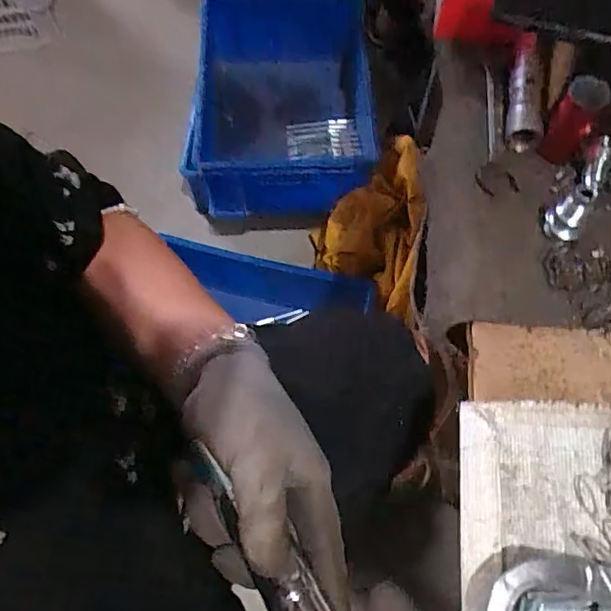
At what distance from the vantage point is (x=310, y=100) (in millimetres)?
1098

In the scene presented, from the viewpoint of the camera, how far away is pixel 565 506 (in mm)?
326

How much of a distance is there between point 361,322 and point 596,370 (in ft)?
0.660

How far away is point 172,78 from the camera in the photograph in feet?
4.411

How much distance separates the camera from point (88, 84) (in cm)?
139.1

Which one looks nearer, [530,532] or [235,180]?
[530,532]

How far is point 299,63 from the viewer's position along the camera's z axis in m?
1.048

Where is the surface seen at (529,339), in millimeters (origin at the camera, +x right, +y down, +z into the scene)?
(160, 25, 379)

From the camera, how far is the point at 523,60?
44.4cm

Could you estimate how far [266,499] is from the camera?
265 millimetres

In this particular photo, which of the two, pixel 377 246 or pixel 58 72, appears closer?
pixel 377 246

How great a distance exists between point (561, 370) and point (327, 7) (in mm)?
794

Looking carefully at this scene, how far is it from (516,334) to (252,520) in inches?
9.02

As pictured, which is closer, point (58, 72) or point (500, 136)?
point (500, 136)

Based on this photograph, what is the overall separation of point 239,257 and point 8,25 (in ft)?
2.657

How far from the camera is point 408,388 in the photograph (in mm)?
433

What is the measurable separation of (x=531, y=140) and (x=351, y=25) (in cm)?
62.9

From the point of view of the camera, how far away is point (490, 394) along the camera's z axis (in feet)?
1.167

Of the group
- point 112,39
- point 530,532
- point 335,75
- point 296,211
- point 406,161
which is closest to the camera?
point 530,532

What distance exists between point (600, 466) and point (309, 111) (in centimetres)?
94.5

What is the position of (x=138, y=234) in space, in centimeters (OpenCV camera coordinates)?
(-12.4, -5.2, 40.3)

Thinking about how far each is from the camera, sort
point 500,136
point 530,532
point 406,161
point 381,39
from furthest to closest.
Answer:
1. point 381,39
2. point 406,161
3. point 500,136
4. point 530,532

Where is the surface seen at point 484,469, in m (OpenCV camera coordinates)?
(0.113, 0.103, 0.329)
